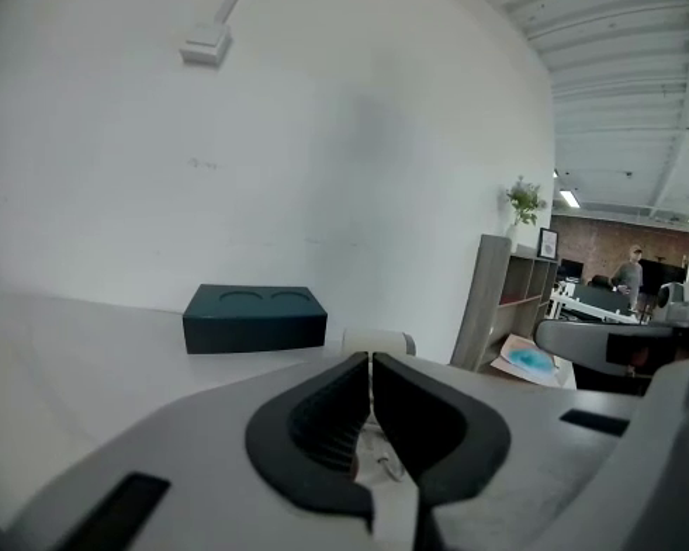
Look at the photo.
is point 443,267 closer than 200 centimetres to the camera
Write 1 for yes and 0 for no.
1
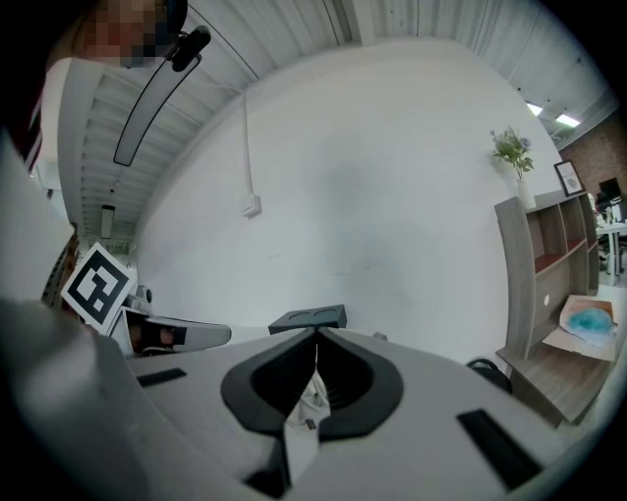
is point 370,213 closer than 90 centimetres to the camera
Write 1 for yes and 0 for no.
1
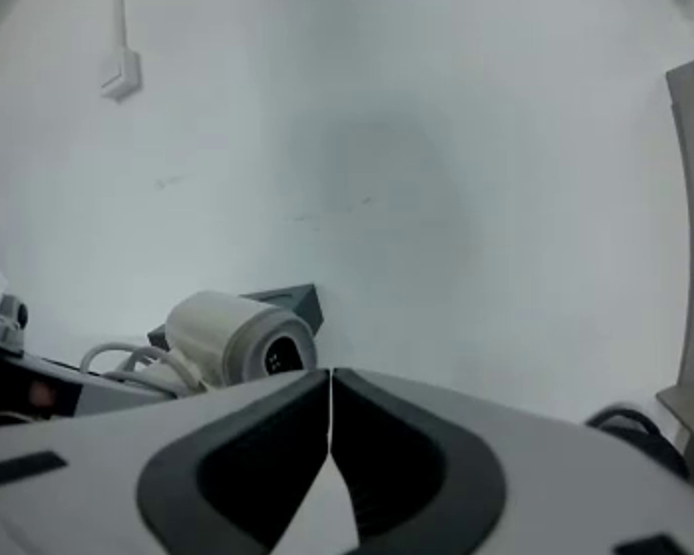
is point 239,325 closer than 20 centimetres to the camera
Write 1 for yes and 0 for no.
1
